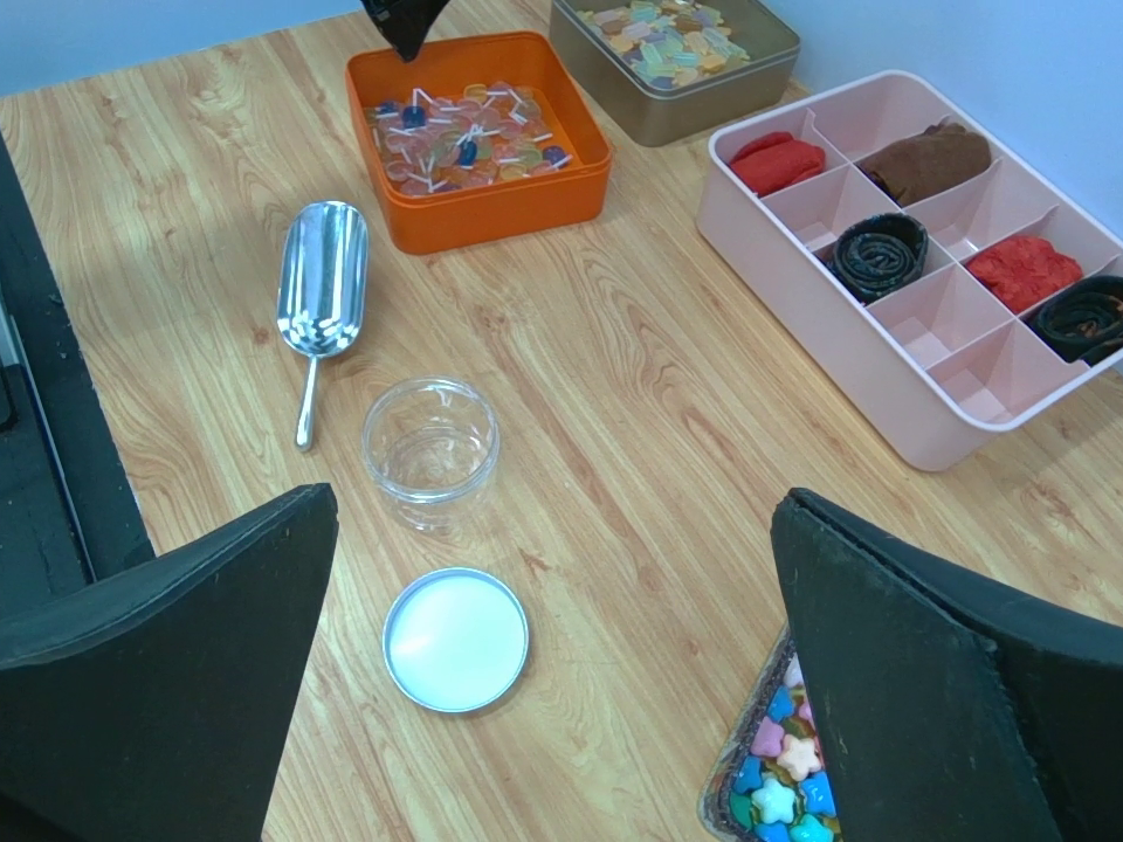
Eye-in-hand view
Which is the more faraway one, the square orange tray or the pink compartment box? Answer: the square orange tray
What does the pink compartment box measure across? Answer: approximately 304 mm
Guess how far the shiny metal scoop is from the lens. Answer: approximately 515 mm
